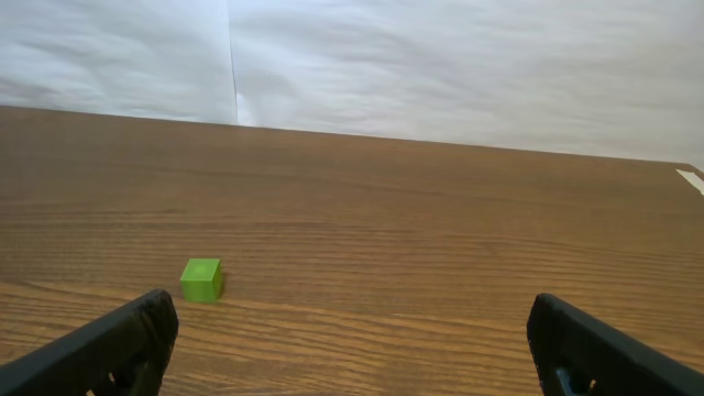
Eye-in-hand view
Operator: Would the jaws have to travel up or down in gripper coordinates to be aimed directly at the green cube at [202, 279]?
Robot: Shift down.
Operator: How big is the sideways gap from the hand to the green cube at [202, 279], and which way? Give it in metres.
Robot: Just about 0.13 metres to the left.
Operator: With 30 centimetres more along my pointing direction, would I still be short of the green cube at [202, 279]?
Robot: no
